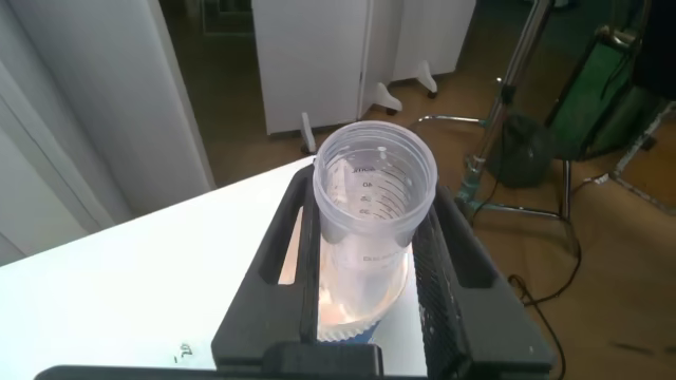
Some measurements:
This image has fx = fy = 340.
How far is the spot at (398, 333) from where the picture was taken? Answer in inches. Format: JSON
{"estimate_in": 9.1}

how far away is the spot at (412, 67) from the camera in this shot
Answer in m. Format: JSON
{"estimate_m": 1.765}

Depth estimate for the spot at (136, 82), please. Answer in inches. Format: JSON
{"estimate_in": 30.9}

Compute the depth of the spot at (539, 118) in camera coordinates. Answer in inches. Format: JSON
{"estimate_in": 67.0}

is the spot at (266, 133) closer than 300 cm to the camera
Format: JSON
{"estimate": true}

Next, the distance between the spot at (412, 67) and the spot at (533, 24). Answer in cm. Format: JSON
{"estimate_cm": 113.5}

